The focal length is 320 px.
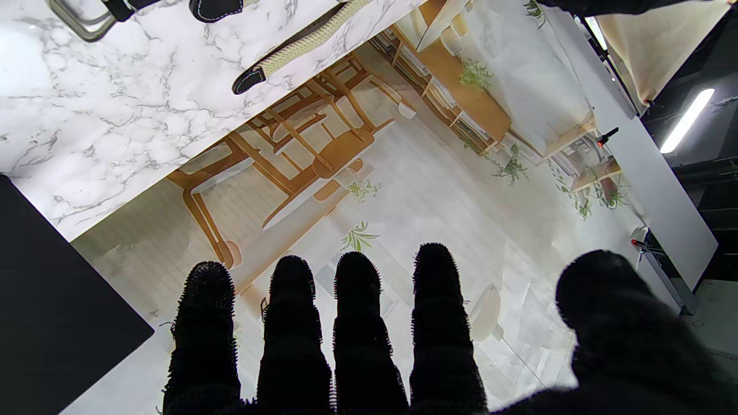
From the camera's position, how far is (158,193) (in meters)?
0.512

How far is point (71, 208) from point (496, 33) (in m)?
1.202

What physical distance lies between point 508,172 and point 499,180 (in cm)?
5.5

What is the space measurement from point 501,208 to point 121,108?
785 millimetres

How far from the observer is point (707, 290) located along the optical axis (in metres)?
1.954

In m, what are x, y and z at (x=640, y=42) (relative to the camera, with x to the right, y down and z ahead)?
(1.667, -1.006, 1.849)

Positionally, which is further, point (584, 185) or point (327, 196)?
point (584, 185)

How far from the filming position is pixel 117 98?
0.226 m

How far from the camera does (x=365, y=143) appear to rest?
2.337ft

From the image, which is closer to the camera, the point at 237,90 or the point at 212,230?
the point at 237,90

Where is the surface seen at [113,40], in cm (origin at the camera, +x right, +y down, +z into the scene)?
(-14.6, -10.1, 18.2)

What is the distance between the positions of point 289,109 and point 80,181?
43.2 centimetres

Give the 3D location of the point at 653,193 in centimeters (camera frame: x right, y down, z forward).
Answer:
(157.8, -9.7, 167.8)

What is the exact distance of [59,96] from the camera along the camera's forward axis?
187mm

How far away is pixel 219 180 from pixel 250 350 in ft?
0.952

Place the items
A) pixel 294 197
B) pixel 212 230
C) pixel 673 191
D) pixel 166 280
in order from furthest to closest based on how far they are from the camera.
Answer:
pixel 673 191, pixel 294 197, pixel 212 230, pixel 166 280

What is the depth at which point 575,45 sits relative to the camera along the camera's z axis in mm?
1644

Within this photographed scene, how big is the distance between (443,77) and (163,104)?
829 mm

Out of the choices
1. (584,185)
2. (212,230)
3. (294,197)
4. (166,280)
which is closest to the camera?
(166,280)

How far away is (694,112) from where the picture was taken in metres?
2.540

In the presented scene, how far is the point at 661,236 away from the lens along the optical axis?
165.5 cm

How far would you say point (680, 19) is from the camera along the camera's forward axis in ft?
6.345

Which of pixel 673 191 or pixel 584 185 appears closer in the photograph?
pixel 584 185
